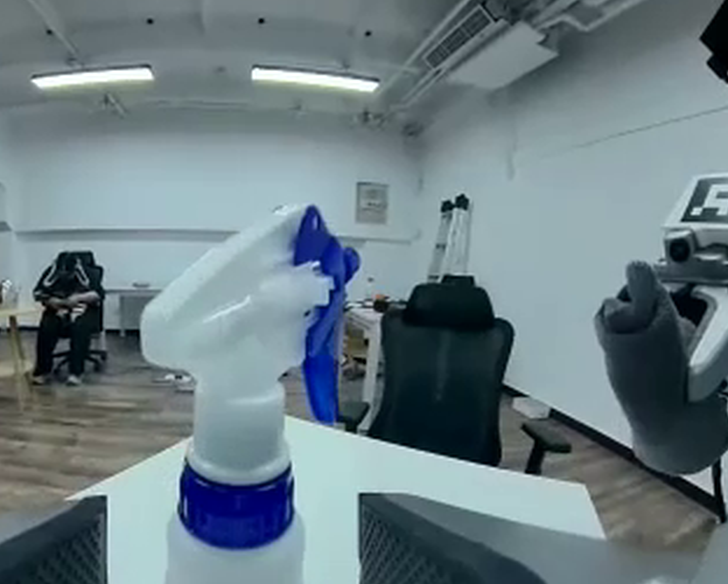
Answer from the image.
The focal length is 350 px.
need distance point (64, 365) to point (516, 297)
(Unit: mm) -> 4161mm
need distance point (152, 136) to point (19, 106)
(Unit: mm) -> 1786mm
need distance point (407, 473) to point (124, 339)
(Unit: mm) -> 4292mm
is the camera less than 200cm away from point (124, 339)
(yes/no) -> no
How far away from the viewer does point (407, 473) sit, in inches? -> 19.9in
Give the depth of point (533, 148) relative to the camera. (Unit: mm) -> 3144mm
